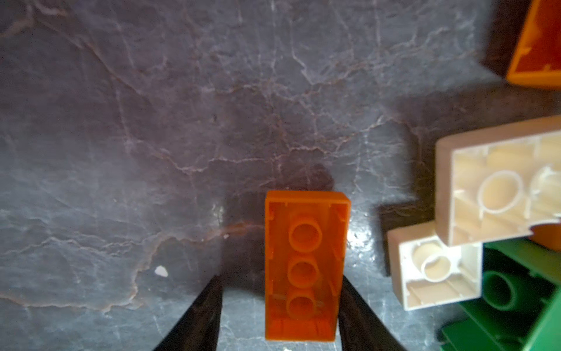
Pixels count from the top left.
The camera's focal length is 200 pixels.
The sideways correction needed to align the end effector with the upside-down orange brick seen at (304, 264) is 0.01 m to the right.
